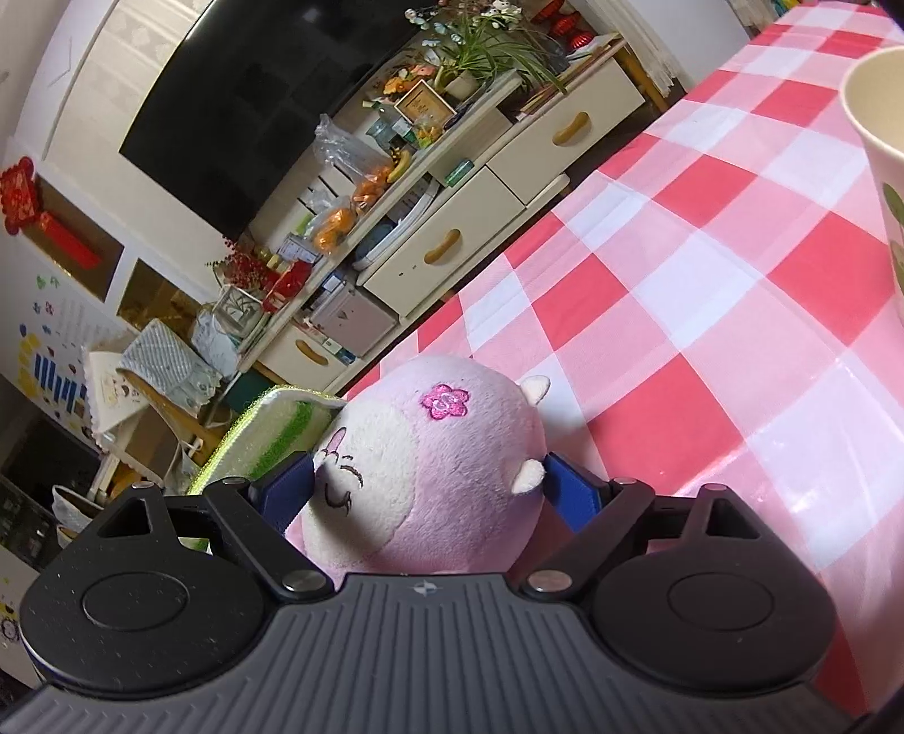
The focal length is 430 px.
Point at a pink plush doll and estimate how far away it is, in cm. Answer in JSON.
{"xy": [428, 467], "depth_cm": 11.3}
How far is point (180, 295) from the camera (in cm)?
166.4
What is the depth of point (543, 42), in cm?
96.8
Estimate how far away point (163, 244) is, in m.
1.480
